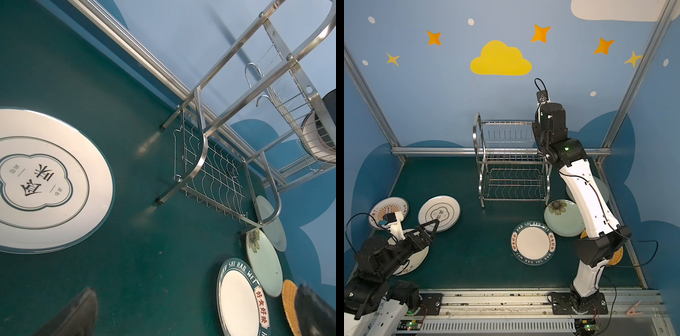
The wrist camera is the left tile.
Query: Estimate the camera's range to the white plate @ 17,179. Answer in mm. Roughly is fine.
Result: 249
Query: For the next grasp on the white plate @ 17,179, shift left or shift right?
Result: left
